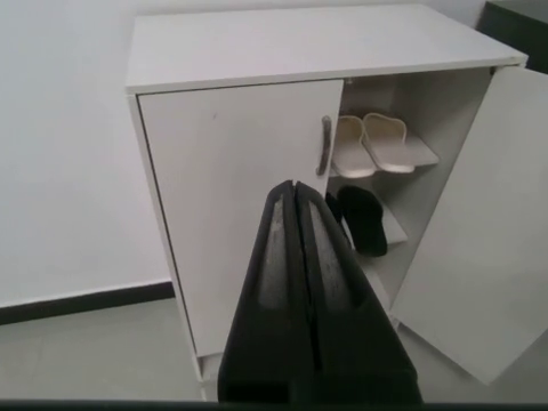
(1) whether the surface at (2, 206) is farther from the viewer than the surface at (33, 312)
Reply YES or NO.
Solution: NO.
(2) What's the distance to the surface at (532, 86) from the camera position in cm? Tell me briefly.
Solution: 56.3 cm from the camera.
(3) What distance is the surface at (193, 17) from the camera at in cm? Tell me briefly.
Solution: Around 66.2 cm.
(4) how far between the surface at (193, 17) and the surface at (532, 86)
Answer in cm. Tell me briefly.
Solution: ~55.9 cm
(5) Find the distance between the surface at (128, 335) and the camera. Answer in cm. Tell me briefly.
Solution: 112.3 cm, roughly.
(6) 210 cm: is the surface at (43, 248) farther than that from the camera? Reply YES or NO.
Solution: NO.
